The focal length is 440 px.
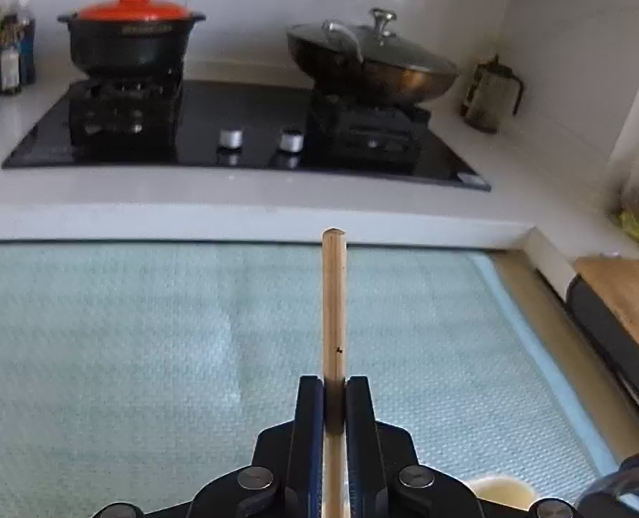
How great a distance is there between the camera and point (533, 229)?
2.046ft

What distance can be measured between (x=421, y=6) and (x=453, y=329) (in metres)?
0.812

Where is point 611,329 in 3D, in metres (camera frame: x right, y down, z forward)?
(0.363, 0.084, 0.463)

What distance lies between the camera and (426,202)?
604mm

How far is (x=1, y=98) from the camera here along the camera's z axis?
0.683 meters

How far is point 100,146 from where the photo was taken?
0.558m

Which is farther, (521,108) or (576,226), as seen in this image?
(521,108)

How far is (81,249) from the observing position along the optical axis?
466 millimetres

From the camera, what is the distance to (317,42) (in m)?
0.624

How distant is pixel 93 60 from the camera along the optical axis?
1.877 ft

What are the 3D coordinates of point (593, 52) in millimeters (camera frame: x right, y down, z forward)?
(546, -422, 701)

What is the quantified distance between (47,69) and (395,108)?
0.762m

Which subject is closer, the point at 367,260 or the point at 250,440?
the point at 250,440

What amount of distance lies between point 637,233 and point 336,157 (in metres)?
0.573

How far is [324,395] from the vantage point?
111mm

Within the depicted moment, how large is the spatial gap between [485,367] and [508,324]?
0.093 metres

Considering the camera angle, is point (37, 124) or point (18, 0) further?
point (18, 0)

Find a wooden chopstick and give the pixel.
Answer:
(333,298)
